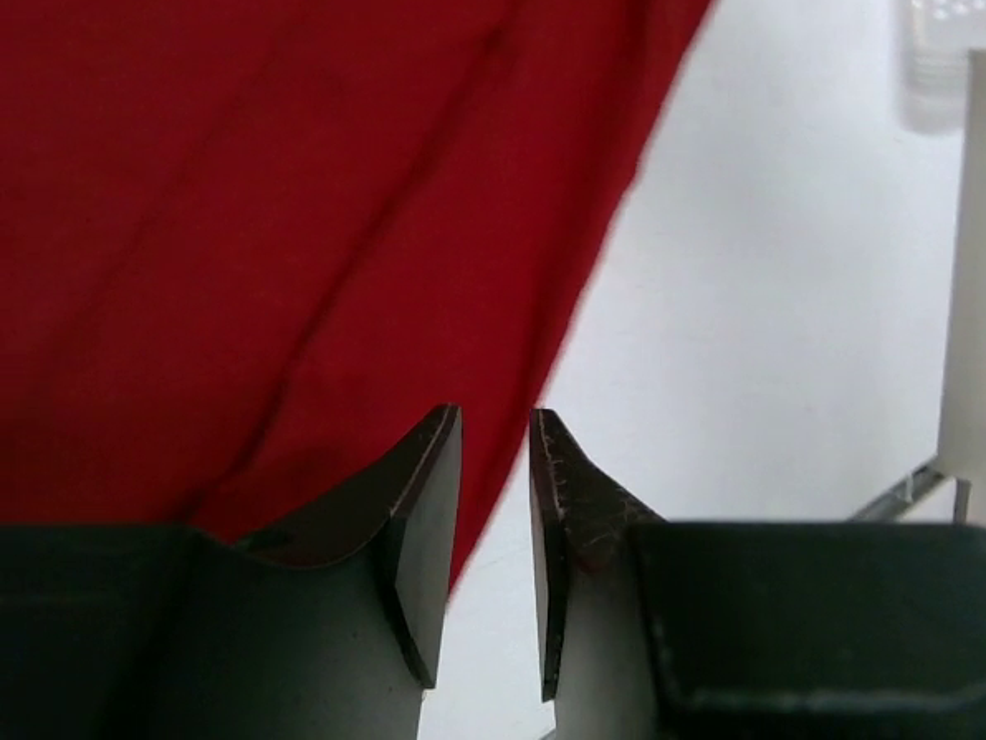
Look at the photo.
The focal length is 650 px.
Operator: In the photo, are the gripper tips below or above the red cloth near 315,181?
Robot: below
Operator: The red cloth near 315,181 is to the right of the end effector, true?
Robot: no
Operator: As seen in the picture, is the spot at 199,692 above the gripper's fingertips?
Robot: no
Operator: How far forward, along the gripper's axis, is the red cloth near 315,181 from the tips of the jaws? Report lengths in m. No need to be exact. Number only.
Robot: 0.07
